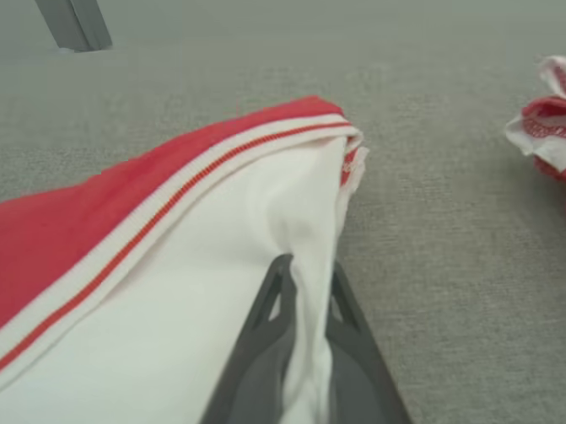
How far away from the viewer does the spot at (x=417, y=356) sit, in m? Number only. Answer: 0.134
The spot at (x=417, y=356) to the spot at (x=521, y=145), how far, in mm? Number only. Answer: 94
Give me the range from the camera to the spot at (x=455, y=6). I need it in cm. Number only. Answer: 56.8
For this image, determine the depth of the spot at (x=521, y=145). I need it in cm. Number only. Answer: 16.5
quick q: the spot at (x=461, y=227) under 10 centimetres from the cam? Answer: no
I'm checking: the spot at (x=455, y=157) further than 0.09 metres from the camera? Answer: yes
